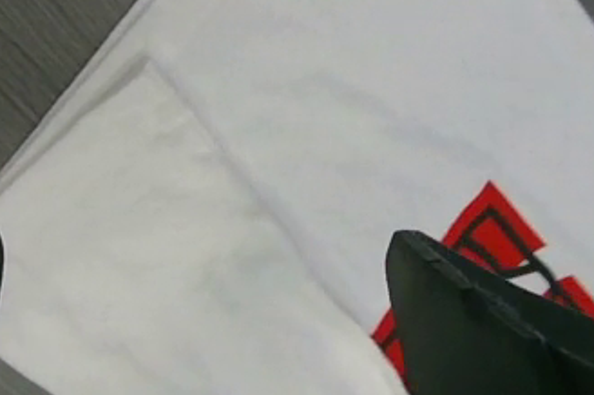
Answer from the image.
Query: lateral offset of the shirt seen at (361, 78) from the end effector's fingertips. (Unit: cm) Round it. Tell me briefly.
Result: For the shirt seen at (361, 78): 8 cm to the right.
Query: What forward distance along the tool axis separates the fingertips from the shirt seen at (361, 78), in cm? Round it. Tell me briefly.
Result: Roughly 19 cm.
